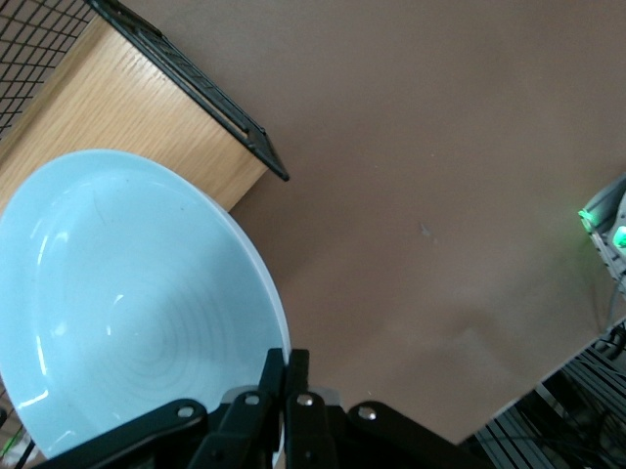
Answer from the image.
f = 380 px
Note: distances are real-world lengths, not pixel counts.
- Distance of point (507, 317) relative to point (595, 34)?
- 42.1 cm
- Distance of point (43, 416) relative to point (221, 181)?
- 18.9 cm
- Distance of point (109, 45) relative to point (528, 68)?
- 47.6 cm
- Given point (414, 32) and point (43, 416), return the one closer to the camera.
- point (43, 416)
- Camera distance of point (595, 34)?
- 47.7 cm
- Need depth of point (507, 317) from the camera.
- 62.9 cm
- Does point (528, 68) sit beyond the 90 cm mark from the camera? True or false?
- false
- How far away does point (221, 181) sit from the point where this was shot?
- 30.5 cm
